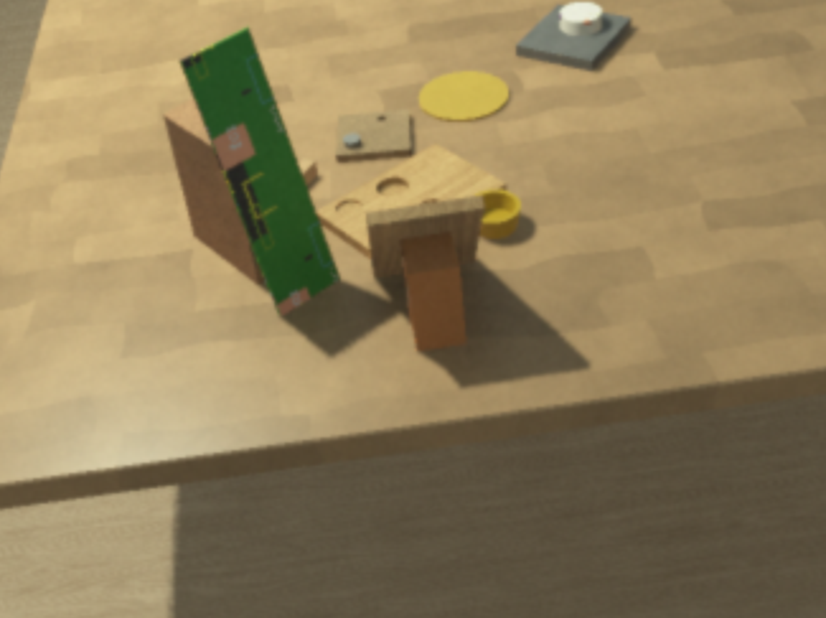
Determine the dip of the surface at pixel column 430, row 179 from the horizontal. 0 degrees
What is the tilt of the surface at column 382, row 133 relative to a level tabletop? 1 degree
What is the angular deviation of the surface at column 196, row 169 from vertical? 0 degrees
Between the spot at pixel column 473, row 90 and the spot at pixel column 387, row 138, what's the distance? 13 cm
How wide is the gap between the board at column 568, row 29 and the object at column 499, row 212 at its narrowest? 26 cm
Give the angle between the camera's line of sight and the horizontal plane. 42 degrees
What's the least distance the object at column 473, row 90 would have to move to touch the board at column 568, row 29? 5 cm
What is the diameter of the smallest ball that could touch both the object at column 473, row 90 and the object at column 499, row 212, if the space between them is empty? 16 cm
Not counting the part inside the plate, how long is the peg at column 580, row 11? 2 cm
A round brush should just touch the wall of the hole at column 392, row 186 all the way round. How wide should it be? 3 cm
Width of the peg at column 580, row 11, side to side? 5 cm
